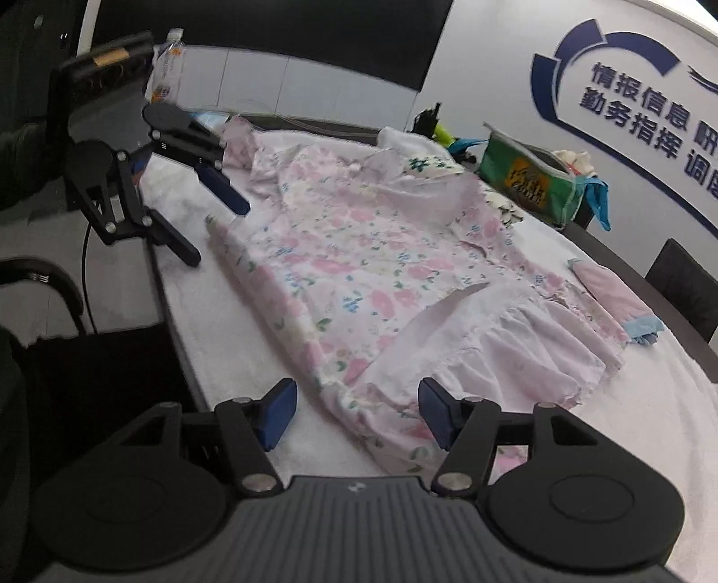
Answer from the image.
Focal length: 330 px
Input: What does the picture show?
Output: A robot's gripper is in front of a white-covered table with a floral garment spread on it, with another robotic gripper at the left and a green bag and Chinese wall lettering in the background.
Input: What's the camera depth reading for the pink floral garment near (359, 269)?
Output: 10 inches
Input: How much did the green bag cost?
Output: Can't tell from the photo.
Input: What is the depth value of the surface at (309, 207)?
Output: 13 inches
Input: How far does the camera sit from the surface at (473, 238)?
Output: 15 inches
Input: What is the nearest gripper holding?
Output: Its jaws are open and it doesn't appear to be holding anything.
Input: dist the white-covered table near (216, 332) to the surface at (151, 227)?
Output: 4 inches
